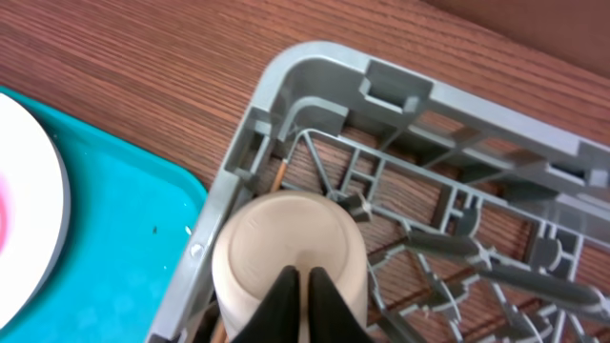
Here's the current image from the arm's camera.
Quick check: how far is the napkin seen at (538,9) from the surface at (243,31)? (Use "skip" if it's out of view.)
skip
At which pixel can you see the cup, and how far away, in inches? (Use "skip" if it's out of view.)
(273,237), 4.4 in
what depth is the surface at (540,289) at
5.9 in.
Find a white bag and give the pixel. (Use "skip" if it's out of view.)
skip
